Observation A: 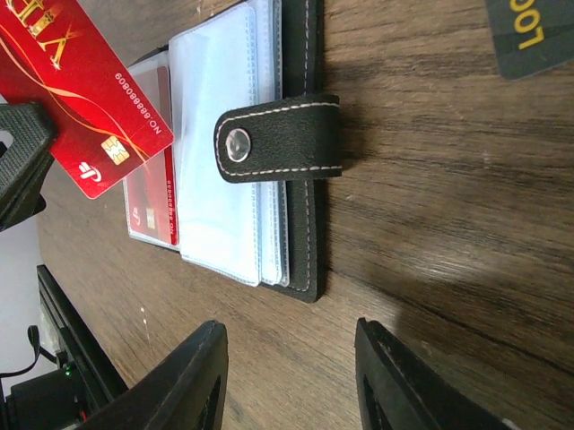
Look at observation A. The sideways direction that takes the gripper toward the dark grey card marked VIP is right.
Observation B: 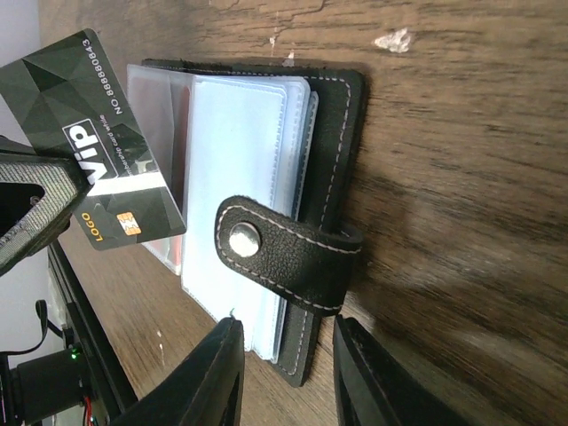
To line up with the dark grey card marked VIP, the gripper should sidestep left.
